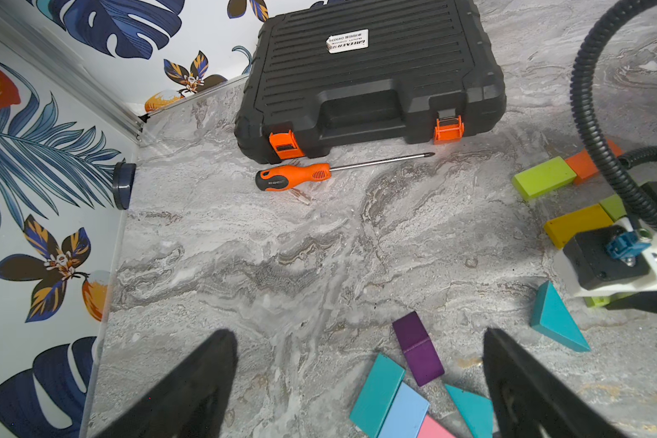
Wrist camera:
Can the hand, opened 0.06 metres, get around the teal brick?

Yes.

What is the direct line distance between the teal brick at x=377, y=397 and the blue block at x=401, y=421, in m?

0.028 metres.

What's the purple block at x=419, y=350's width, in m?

0.029 metres.

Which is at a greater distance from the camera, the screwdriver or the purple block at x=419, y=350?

The screwdriver.

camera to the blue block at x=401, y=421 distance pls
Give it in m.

0.254 metres.

